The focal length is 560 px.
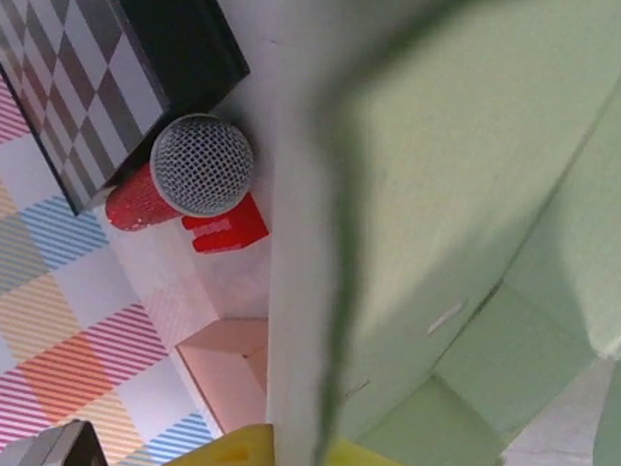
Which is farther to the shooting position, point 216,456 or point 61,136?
point 61,136

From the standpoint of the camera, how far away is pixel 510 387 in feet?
0.584

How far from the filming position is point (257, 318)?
0.391 m

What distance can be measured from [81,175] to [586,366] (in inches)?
15.50

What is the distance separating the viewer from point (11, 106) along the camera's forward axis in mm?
697

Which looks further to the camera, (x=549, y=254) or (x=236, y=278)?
(x=236, y=278)

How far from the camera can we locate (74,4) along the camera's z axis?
0.922 ft

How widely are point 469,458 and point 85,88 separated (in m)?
0.289

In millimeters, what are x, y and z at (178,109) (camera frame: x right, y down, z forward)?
(-61, -57, 254)

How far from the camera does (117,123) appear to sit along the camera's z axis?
1.017 ft

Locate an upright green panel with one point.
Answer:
(391, 189)

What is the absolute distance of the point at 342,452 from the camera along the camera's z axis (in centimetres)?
7.8

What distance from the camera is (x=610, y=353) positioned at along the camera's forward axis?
16.6cm

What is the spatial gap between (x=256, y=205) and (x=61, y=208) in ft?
1.630

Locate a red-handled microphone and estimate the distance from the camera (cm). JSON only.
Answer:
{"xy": [196, 170], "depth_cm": 25.8}

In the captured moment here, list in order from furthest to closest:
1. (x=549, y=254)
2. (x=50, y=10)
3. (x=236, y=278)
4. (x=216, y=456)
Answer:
1. (x=236, y=278)
2. (x=50, y=10)
3. (x=549, y=254)
4. (x=216, y=456)

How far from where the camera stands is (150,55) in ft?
0.783

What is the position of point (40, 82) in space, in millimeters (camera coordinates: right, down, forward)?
(-206, -115, 411)
